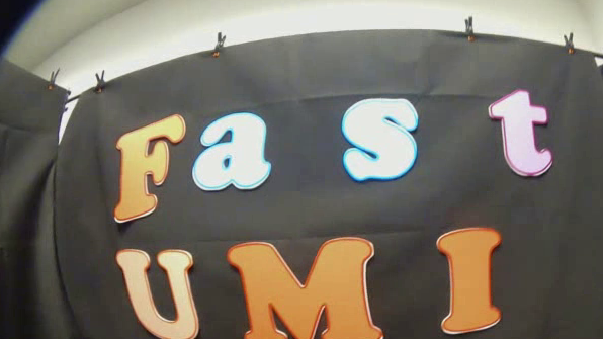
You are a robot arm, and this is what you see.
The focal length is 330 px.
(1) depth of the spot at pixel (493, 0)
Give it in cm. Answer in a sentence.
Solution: It's roughly 109 cm from the lens.
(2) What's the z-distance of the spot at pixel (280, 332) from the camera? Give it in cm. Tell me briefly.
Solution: Roughly 72 cm from the viewpoint.
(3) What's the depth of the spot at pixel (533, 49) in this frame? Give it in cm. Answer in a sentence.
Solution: It's 85 cm away.
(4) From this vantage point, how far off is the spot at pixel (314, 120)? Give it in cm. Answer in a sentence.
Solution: The depth is 87 cm.
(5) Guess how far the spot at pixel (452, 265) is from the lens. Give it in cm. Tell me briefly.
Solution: Estimated at 69 cm.
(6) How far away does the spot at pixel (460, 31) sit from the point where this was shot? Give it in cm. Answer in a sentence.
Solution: I'd say 91 cm.
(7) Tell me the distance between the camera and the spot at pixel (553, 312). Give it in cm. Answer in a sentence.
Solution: The spot at pixel (553, 312) sits about 59 cm away.
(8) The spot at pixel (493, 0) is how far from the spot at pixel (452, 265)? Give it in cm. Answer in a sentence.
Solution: I get 130 cm.
